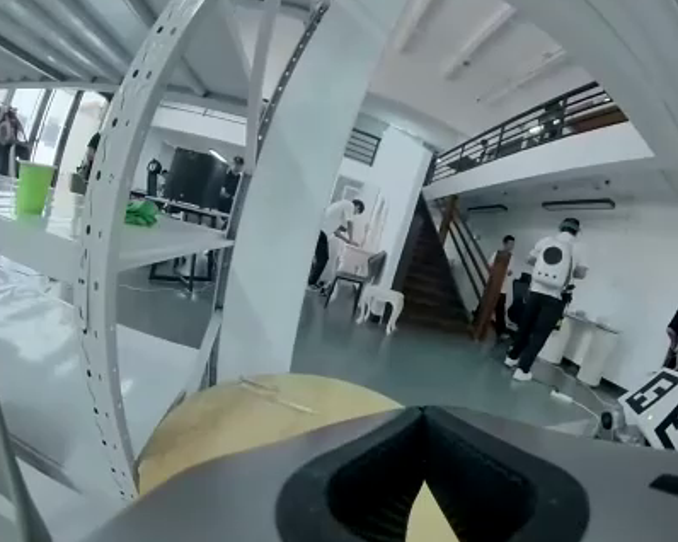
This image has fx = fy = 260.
### Say whether pixel x=564, y=328 sits closer to the lens than pixel x=234, y=377 does. Reply YES or NO.
NO

### Check which of pixel x=419, y=109 and pixel x=423, y=334 is farther from the camera.
pixel x=419, y=109

### What's the distance from my viewpoint to pixel x=578, y=115? Give it in metres. No need to be exact.
around 2.2 m

### Checking: how far is pixel x=215, y=164 from my camera right now? Give it in metres. No need to be exact.
around 2.5 m

### Can you tell if pixel x=208, y=222 is more than 3.7 m away from the camera? Reply YES or NO.
NO

